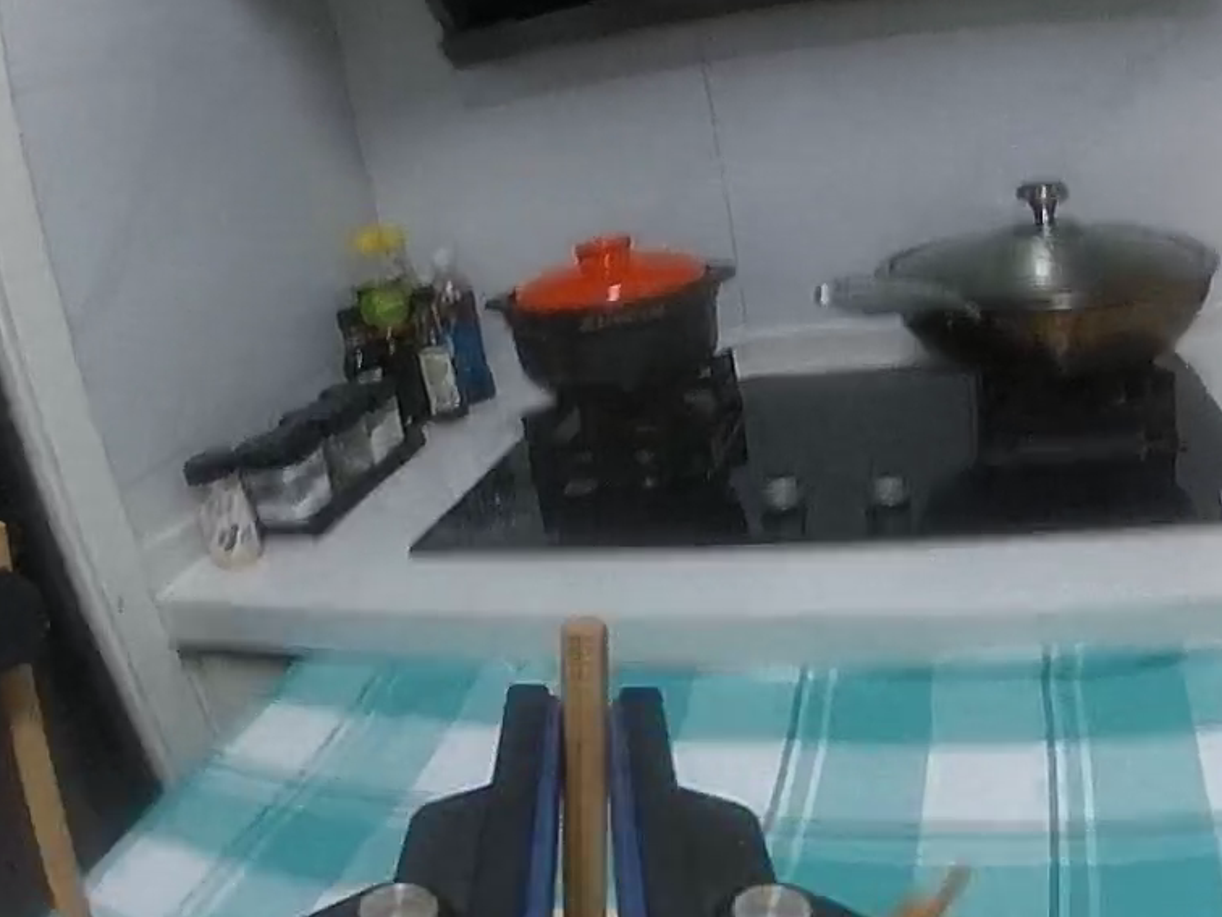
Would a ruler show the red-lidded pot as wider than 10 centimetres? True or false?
true
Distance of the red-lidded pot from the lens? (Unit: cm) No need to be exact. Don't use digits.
ninety centimetres
